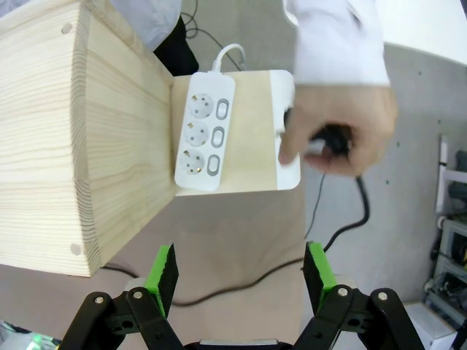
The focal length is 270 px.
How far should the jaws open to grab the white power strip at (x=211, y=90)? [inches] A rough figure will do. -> 3 in
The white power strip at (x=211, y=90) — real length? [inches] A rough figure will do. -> 7 in
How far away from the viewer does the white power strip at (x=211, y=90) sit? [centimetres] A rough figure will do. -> 38 cm
